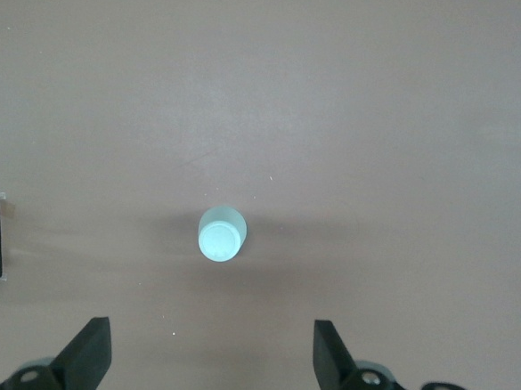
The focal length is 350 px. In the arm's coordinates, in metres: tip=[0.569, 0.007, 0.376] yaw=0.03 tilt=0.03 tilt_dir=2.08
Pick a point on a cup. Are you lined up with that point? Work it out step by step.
Cup: at (221, 234)
Going straight down, the gripper lands at: (231, 228)
Gap right in the picture ≈ -0.013 m
Gap up in the picture ≈ -0.009 m
Picture right, in the arm's axes = (cos(yaw), sin(yaw)) = (cos(0.03), sin(0.03)) = (1.000, 0.030)
Picture up, in the arm's axes = (-sin(yaw), cos(yaw)) = (-0.030, 1.000)
Move = gap right · picture right + gap up · picture up = -0.013 · (1.000, 0.030) + (-0.009) · (-0.030, 1.000) = (-0.013, -0.009) m
New position = tip + move = (0.569, 0.007) + (-0.013, -0.009) = (0.556, -0.002) m
Length of the move = √((-0.013)² + (-0.009)²) = 0.016 m
Lined up (within 0.02 m)? 0.016 < 0.02, so yes
